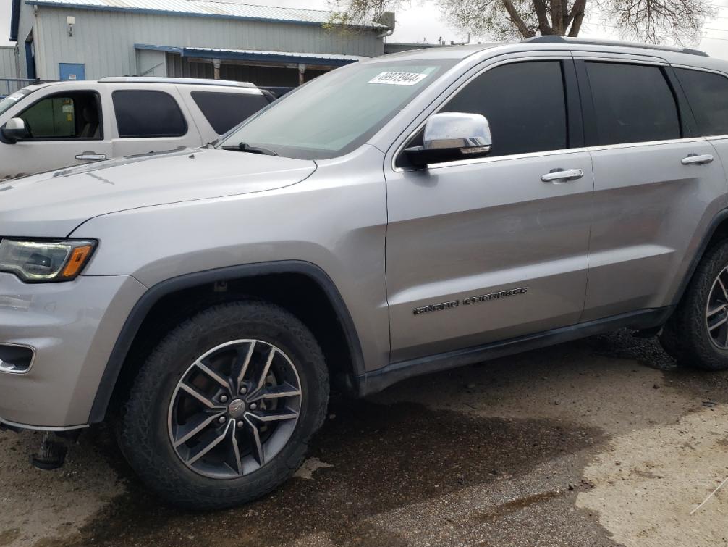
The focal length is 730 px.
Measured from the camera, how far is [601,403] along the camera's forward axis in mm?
3997

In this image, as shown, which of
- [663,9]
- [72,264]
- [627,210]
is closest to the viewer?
[72,264]

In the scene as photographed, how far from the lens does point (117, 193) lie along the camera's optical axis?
2.68m

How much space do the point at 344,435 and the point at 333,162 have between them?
1385 mm

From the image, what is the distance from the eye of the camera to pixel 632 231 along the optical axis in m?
3.78

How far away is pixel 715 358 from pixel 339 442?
93.4 inches

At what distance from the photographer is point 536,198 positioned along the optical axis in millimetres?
3407

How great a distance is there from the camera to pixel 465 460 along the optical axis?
10.9 feet

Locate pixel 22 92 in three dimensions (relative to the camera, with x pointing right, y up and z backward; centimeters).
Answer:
(-358, 190, -763)

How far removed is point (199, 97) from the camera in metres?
7.80

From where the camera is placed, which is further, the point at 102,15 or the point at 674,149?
the point at 102,15

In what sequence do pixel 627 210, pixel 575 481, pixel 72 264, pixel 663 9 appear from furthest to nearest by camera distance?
pixel 663 9
pixel 627 210
pixel 575 481
pixel 72 264

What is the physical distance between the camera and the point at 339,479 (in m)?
3.16

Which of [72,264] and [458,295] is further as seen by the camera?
[458,295]

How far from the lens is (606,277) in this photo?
3.71 m

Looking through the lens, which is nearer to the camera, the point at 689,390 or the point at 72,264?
the point at 72,264

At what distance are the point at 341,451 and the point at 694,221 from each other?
2.28m

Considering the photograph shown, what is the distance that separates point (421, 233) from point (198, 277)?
986 millimetres

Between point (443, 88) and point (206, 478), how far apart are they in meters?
1.95

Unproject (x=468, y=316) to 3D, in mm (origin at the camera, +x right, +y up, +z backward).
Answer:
(472, -193, -3279)

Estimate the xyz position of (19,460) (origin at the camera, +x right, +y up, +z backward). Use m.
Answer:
(-1.57, -0.85, -3.32)

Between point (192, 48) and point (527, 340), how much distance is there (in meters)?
25.5

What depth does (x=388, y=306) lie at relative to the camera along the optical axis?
3.05m
